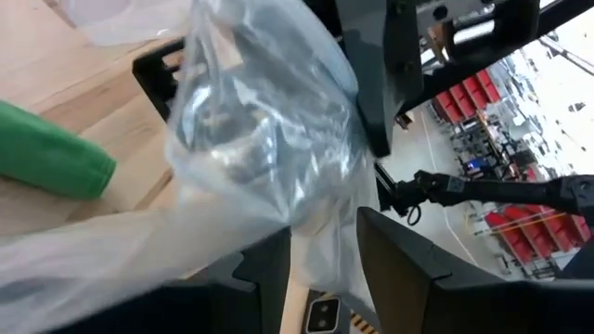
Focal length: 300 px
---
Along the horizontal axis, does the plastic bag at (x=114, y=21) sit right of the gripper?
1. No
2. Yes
1
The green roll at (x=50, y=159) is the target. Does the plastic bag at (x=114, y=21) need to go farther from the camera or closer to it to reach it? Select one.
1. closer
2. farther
1
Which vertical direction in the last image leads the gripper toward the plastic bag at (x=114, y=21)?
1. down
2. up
2
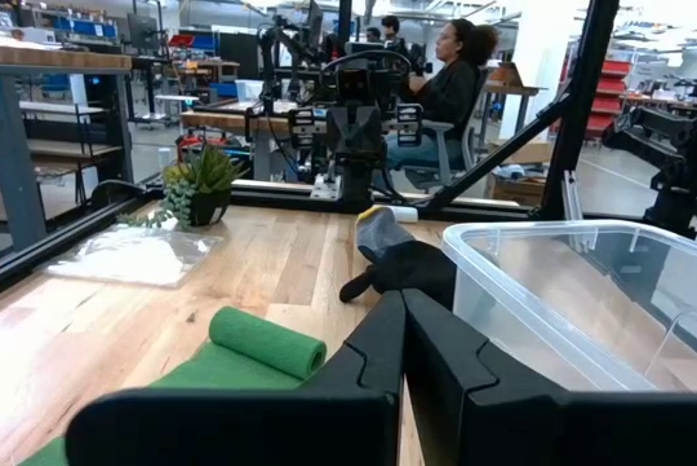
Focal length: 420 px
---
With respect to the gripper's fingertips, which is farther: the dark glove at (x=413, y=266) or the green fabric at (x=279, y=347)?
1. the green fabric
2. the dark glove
2
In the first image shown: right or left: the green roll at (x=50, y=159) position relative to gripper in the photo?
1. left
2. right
1
